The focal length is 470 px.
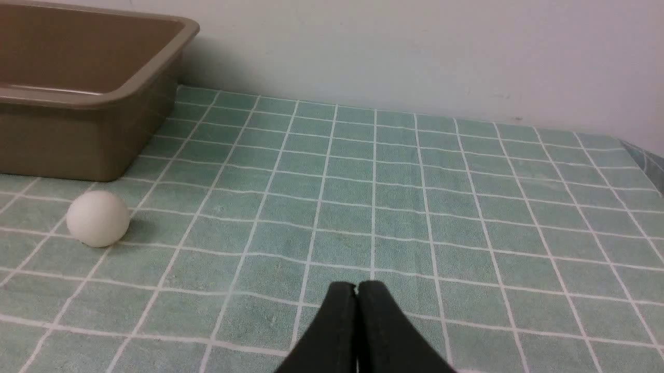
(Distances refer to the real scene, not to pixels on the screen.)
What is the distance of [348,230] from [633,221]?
0.267 m

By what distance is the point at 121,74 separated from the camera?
53.2 centimetres

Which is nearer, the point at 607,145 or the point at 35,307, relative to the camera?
the point at 35,307

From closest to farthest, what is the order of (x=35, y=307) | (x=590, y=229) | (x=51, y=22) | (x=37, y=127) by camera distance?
(x=35, y=307)
(x=37, y=127)
(x=590, y=229)
(x=51, y=22)

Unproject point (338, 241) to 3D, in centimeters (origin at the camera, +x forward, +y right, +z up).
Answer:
(37.2, -0.3, -3.7)

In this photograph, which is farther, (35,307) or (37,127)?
(37,127)

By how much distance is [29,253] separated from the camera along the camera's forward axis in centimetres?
33.2

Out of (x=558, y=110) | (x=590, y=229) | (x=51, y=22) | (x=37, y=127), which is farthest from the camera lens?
(x=558, y=110)

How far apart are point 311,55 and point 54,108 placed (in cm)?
29.0

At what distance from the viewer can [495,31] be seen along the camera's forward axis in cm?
52.3

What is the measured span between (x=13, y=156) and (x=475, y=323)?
1.258 ft

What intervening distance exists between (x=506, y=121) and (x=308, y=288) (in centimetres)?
38.2

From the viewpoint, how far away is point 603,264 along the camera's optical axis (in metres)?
0.379

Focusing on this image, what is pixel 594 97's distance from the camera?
0.563 meters

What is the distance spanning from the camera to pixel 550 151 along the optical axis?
53.5 centimetres

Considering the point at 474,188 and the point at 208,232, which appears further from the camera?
the point at 474,188

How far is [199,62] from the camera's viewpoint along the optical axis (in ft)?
1.876

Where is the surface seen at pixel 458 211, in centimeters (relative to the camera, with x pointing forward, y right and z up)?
(42.1, 10.4, -1.5)

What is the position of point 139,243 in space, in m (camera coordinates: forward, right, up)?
(0.351, -0.151, -0.036)

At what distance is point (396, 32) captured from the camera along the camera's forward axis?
53.0 cm

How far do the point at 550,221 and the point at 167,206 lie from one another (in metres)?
0.331

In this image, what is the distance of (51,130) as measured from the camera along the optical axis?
0.361 meters

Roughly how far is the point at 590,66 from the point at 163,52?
460 mm
